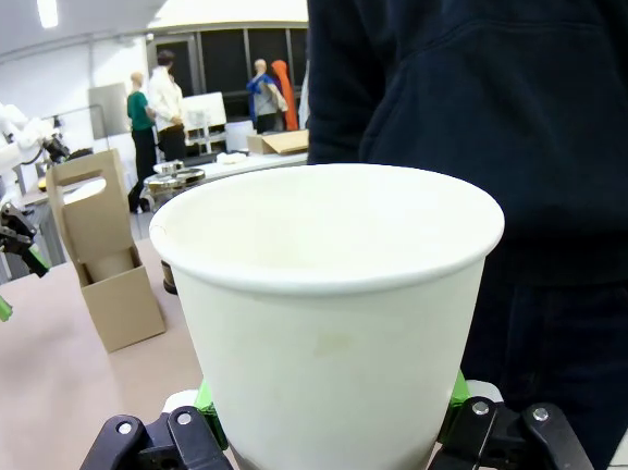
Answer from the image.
1. How much distance separates the camera from the point at (57, 431)? (Unit: centimetres) Digits only.
29.3
2. How much distance separates the camera from the point at (175, 350)? (Unit: centimetres) Digits only.
42.0
3. How much distance separates the camera from the point at (42, 368)? (Unit: centimetres) Digits only.
39.0
4. How much distance separates the camera from the point at (22, 67)? (Unit: centimetres) Digits only.
431.8
5. How much distance separates the camera from the point at (179, 134)? (Unit: centimetres) Digits only.
388.2
6. How much distance separates the camera from the point at (196, 125)? (Unit: centimetres) Digits only.
474.9
7. Find the distance between the point at (103, 163) and the camera. (Unit: centimetres) Digits only.
45.2
